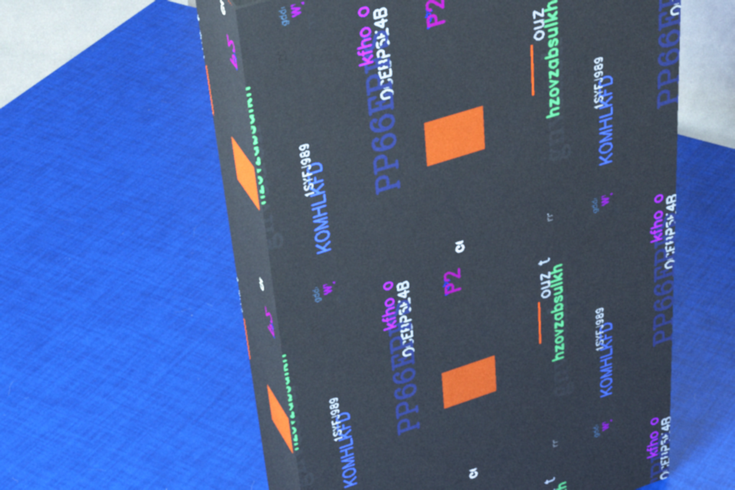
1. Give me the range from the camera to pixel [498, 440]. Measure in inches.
31.8 inches
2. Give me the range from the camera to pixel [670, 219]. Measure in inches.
30.7 inches
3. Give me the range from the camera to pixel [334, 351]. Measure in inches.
29.2 inches
